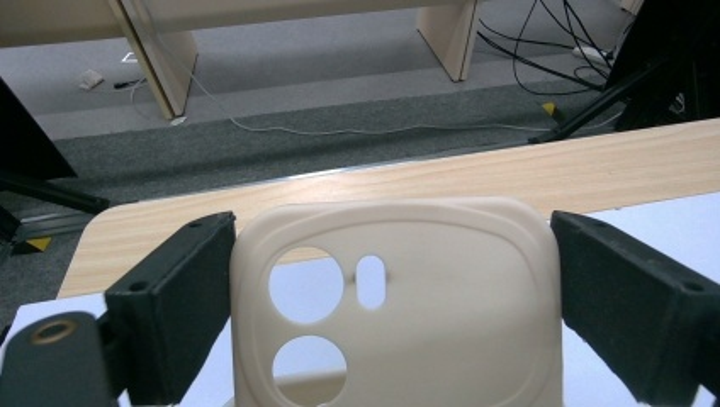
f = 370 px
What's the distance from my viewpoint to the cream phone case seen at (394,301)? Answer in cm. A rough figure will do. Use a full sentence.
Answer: The cream phone case seen at (394,301) has a depth from the camera of 9cm.
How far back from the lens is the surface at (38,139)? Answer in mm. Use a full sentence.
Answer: Along the camera's viewing axis, the surface at (38,139) is 1074mm out.
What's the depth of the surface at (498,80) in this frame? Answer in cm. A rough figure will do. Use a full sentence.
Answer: The distance between the lens and the surface at (498,80) is 158cm.
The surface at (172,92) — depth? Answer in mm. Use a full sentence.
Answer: The depth of the surface at (172,92) is 1411mm.
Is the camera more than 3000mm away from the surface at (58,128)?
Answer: No
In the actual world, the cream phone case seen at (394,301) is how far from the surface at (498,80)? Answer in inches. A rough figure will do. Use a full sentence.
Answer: The straight-line distance between the cream phone case seen at (394,301) and the surface at (498,80) is 67in.
